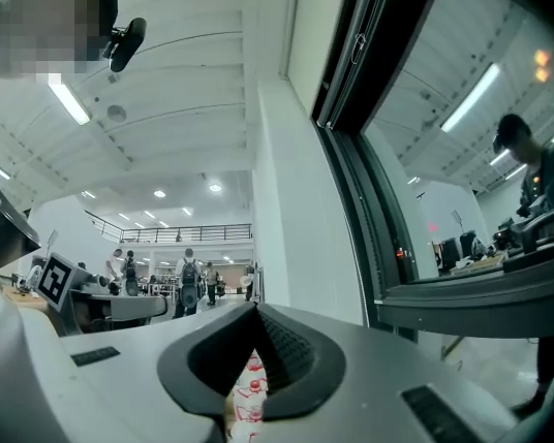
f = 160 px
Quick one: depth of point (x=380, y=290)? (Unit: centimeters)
42.4 centimeters
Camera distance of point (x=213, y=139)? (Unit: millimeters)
1729 millimeters
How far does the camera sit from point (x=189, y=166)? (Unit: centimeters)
179.4 centimeters
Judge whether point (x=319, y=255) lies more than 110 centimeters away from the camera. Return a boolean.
false
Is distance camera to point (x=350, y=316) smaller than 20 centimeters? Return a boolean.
false
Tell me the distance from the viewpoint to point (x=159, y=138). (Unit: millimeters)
1479 millimeters
